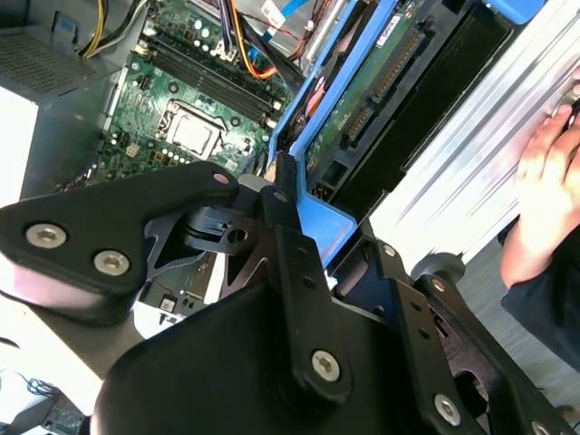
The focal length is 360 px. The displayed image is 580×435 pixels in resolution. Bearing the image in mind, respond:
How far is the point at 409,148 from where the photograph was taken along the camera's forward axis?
132 mm

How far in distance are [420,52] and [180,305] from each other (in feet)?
1.083

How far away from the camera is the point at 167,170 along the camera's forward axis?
102 mm

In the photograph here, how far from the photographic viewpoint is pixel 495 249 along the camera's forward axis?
152.7 centimetres

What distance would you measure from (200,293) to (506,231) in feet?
1.584

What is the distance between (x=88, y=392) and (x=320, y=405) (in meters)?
0.041

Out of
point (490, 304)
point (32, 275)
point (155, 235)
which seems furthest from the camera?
point (490, 304)

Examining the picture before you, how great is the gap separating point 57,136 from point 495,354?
35.7 centimetres

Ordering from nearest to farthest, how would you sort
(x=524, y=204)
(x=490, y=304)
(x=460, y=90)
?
1. (x=460, y=90)
2. (x=524, y=204)
3. (x=490, y=304)

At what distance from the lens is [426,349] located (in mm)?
83

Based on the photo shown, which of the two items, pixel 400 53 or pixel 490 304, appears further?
pixel 490 304

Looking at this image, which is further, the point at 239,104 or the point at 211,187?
the point at 239,104

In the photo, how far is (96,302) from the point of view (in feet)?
0.211

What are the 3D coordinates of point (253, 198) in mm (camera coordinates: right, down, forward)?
(-12, -6, 120)

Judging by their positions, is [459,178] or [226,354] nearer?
[226,354]

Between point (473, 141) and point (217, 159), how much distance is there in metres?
0.313

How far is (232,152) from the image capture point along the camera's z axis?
42.7 cm

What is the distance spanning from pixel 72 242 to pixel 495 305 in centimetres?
201.3

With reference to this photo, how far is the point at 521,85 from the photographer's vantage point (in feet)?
1.322

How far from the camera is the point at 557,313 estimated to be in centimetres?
54.3

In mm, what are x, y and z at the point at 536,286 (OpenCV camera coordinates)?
(394, 115, 564)

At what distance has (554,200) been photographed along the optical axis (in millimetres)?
416

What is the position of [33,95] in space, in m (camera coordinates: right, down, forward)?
(-0.190, -0.089, 0.265)
